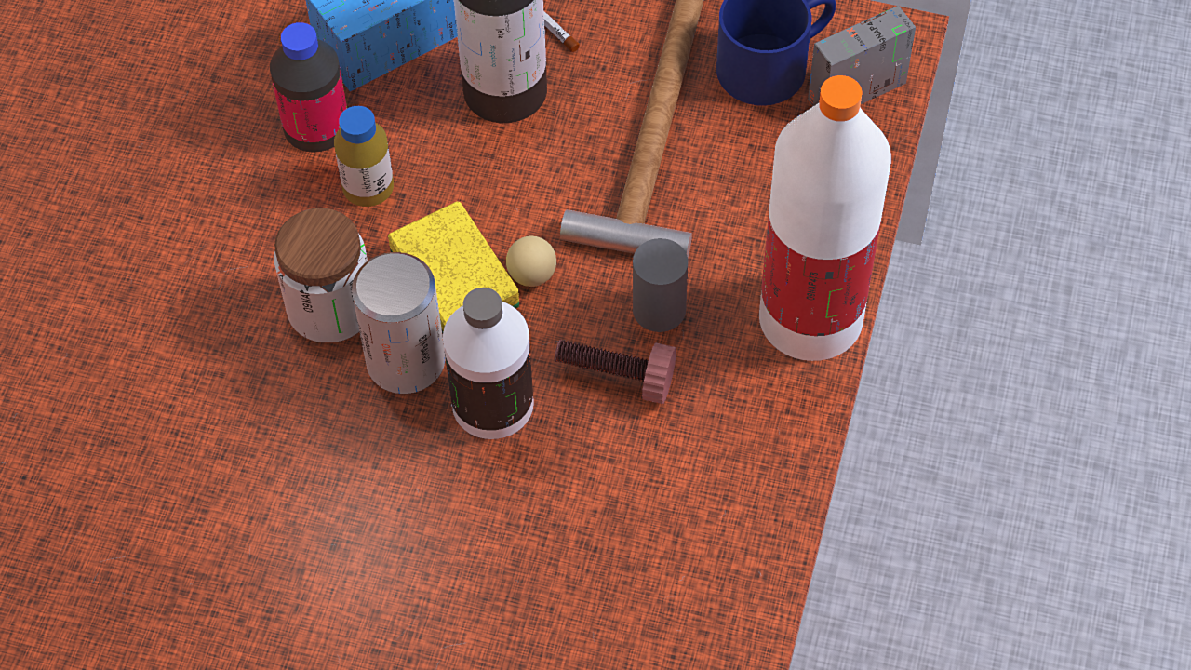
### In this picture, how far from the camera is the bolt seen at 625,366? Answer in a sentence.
The bolt seen at 625,366 is at a depth of 6.0 feet.

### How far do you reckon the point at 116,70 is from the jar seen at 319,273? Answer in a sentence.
The segment joining the point at 116,70 and the jar seen at 319,273 has a length of 1.2 feet.

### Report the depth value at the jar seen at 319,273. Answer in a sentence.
The jar seen at 319,273 appears at a camera distance of 5.9 feet.

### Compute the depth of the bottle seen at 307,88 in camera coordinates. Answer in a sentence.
Measured from the camera, the bottle seen at 307,88 is 6.3 feet away.

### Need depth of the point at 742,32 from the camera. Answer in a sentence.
The distance from the camera to the point at 742,32 is 6.7 feet.

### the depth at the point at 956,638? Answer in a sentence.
In this image, the depth of the point at 956,638 is roughly 8.3 feet.

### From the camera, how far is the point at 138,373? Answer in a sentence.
The estimated depth of the point at 138,373 from the camera is 6.1 feet.

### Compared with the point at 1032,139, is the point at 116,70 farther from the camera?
No.

